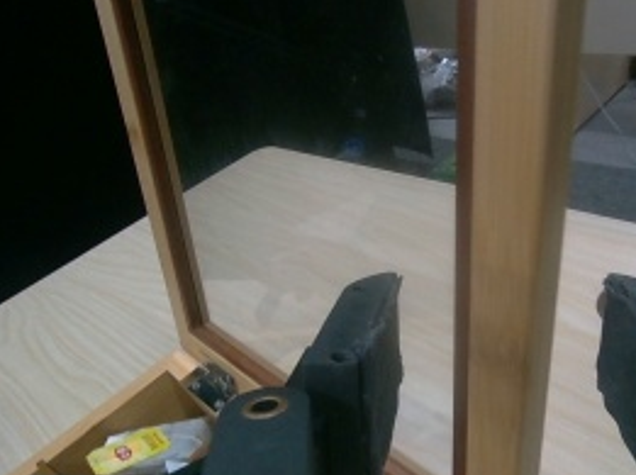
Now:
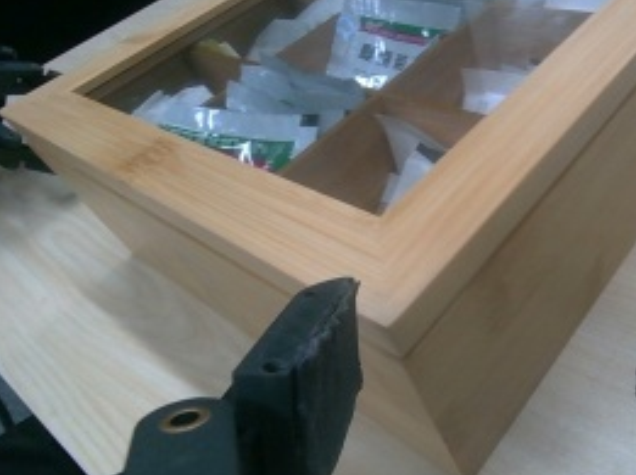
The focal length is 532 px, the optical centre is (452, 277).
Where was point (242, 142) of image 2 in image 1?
out of view
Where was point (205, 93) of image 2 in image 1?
out of view
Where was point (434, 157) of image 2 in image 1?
out of view
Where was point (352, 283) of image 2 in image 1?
on the gripper
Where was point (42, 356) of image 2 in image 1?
out of view
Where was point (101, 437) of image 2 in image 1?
out of view
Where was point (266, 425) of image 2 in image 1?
on the gripper
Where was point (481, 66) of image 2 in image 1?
out of view
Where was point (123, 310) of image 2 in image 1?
out of view
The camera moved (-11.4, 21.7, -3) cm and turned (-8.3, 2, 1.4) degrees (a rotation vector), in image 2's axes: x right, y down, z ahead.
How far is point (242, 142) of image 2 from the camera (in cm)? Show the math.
Same point in image 1: out of view, so can't triangulate
Depth ≈ 19.5 cm
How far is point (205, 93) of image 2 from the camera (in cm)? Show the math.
Same point in image 1: out of view, so can't triangulate
Depth ≈ 22.5 cm
